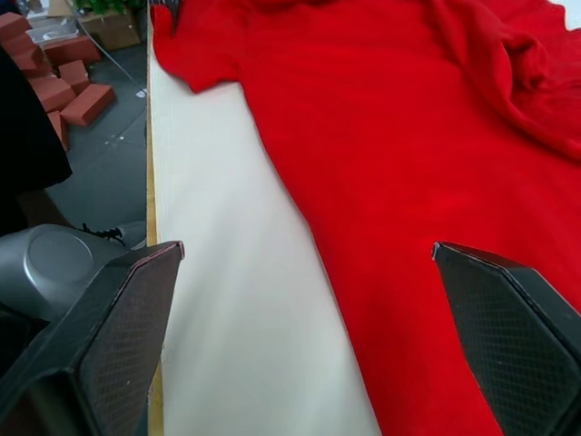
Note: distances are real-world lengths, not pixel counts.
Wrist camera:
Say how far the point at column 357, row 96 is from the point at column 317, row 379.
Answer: About 0.184 metres
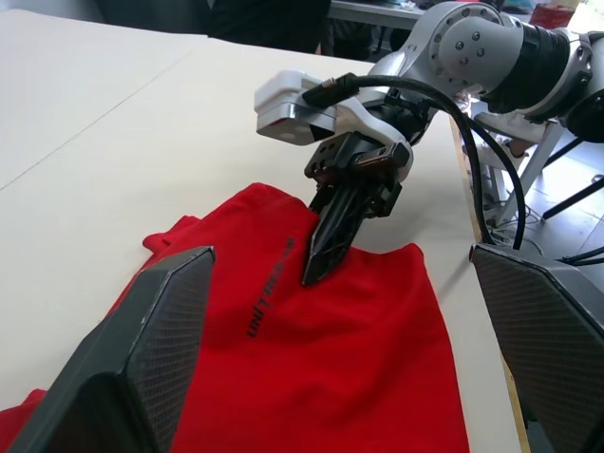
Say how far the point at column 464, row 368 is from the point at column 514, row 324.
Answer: About 0.141 metres
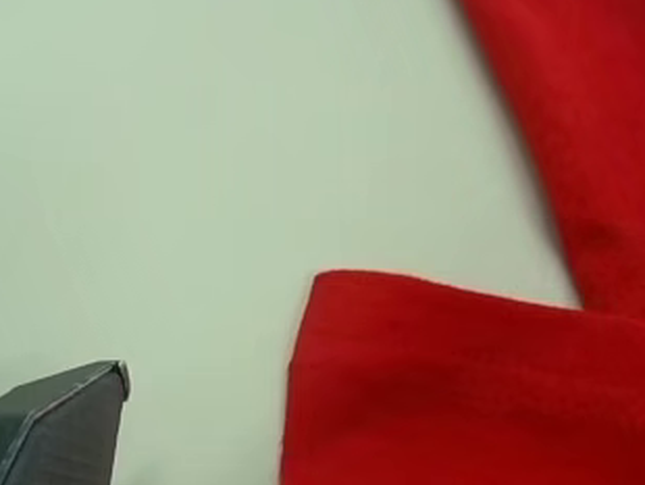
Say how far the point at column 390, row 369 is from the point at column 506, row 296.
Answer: About 0.026 metres
